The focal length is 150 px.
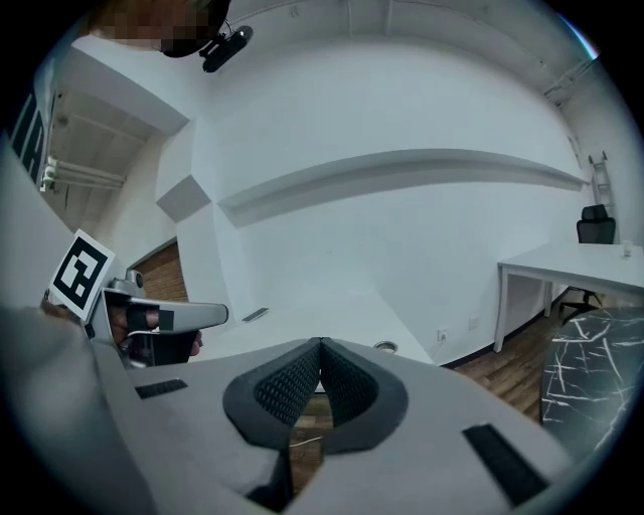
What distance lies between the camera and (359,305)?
706 millimetres

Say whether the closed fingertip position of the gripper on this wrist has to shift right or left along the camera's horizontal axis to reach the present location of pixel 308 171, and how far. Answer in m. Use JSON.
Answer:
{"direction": "left", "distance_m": 0.071}

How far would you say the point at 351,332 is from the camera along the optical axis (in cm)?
48.5

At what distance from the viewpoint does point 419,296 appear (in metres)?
0.80

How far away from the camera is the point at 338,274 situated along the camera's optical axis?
2.788 feet

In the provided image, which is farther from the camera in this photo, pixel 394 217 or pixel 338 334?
pixel 394 217

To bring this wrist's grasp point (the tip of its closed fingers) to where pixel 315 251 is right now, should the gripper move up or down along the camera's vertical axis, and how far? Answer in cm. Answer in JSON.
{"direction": "up", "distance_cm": 9.7}

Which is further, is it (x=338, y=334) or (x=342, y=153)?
(x=342, y=153)

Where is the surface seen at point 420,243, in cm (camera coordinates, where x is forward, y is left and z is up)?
(78.0, -54.8, 9.0)

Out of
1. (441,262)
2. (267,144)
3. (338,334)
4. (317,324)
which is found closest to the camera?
(338,334)

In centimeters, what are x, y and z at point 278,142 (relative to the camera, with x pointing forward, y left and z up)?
(67.7, 24.3, 62.9)

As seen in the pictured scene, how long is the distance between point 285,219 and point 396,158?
0.72 m

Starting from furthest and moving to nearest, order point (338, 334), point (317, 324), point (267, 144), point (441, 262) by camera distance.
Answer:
point (441, 262), point (267, 144), point (317, 324), point (338, 334)

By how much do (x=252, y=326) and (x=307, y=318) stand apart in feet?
0.92

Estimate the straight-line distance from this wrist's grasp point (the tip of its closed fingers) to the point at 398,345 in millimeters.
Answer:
372

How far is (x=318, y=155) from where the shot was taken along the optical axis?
66.3 cm

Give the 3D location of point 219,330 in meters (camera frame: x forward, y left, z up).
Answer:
(0.776, 0.636, -0.434)

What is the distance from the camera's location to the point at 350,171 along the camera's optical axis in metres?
0.78

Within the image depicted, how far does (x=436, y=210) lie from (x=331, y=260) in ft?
2.25

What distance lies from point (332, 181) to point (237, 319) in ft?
3.13

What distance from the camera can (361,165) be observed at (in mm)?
730

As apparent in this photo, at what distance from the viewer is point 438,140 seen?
0.58 meters

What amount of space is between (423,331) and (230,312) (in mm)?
1154

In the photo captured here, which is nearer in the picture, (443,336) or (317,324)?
(317,324)

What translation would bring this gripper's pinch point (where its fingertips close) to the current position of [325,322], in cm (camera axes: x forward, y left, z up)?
(49.5, -1.4, -20.6)

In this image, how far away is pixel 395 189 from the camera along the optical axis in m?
0.77

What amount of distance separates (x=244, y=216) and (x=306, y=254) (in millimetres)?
482
